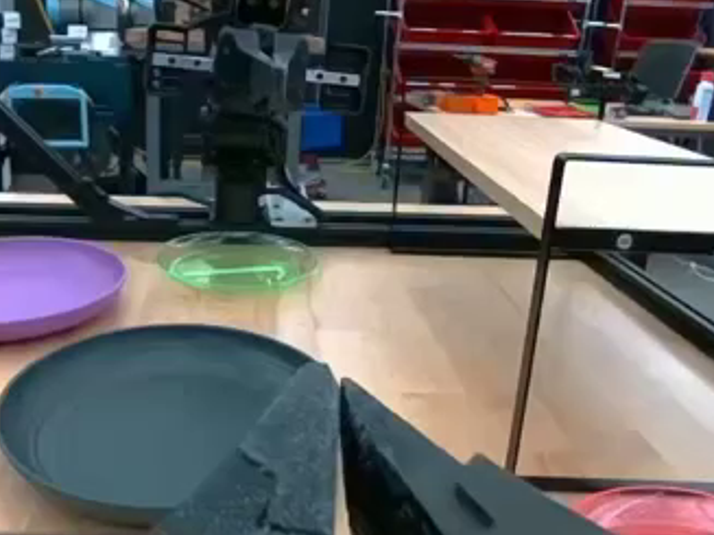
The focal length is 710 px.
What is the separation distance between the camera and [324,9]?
4577 mm

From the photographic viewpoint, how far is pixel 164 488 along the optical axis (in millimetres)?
346

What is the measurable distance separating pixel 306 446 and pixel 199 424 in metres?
0.351

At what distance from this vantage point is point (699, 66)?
156.51 inches

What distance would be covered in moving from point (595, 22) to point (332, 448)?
4.986 meters

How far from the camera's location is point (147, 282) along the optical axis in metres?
0.626

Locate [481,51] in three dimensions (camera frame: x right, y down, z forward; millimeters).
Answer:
(745, -1332, 4506)

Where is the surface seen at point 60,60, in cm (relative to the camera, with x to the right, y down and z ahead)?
(-111.4, -77.9, 252.2)

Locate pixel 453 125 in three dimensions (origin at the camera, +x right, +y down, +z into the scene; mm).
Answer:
(85, -130, 667)

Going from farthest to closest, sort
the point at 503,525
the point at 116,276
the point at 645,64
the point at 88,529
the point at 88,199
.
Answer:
the point at 645,64 > the point at 88,199 > the point at 116,276 > the point at 88,529 > the point at 503,525

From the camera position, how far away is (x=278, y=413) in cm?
8.6

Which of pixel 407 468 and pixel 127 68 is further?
pixel 127 68

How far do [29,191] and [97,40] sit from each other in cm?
66.2

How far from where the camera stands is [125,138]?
8.797 feet

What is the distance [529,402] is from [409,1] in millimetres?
4334

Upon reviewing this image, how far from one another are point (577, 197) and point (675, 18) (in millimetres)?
4917

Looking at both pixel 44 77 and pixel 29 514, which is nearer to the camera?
pixel 29 514

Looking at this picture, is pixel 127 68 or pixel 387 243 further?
pixel 127 68

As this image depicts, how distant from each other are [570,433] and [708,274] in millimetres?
3402

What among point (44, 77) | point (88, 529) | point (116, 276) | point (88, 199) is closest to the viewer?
point (88, 529)

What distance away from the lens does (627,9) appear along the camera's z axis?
4669mm

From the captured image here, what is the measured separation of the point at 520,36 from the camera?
448.8cm

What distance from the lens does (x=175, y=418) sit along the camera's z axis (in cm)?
41.0
